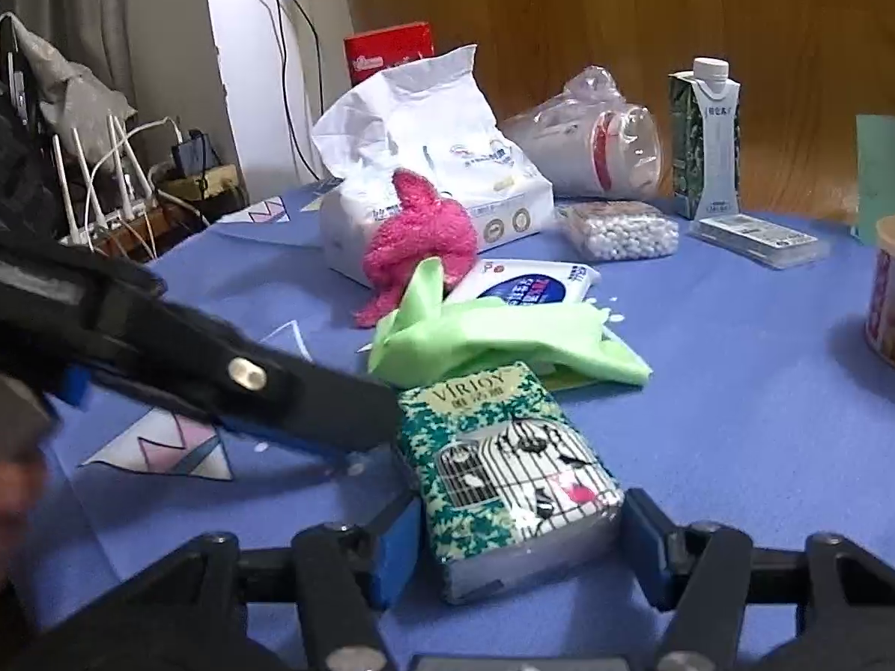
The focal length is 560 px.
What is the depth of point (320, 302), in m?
0.336
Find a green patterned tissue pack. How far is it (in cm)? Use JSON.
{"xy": [512, 473], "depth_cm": 13.3}
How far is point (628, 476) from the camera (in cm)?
17.9
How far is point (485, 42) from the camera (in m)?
0.569
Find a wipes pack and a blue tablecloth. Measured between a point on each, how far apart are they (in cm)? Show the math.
Wipes pack: at (535, 282), depth ≈ 28.5 cm
Blue tablecloth: at (759, 428), depth ≈ 18.8 cm
Gap in the image plane ≈ 10.3 cm
Depth gap = 28.5 − 18.8 = 9.7 cm
Total distance = √(gap in the image plane² + depth gap²) = √(10.3² + 9.7²) = 14.1 cm
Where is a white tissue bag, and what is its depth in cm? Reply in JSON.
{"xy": [430, 151], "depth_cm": 35.9}
